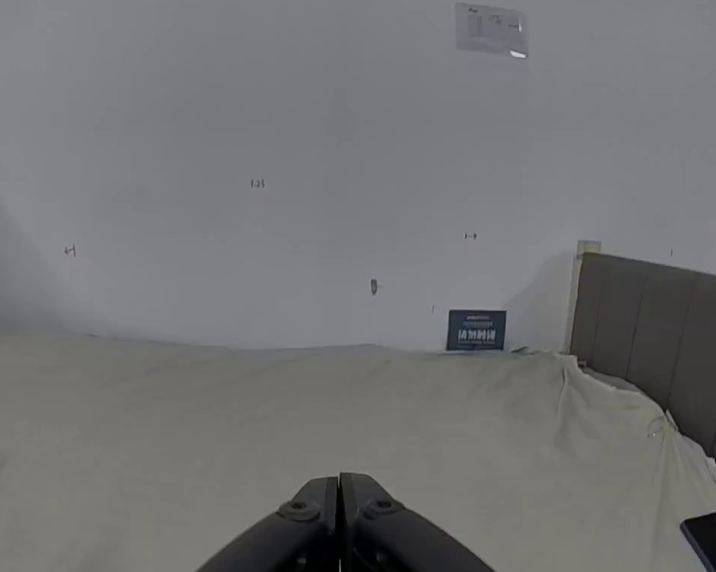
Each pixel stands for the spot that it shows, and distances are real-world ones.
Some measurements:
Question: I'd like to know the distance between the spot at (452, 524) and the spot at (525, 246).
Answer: 92.0 centimeters

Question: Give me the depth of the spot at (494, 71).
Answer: 112.0 centimeters

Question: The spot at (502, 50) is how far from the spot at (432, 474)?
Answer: 115.5 centimeters

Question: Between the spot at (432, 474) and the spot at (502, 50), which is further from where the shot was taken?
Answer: the spot at (502, 50)

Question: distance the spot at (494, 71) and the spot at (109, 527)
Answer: 135.7 centimeters

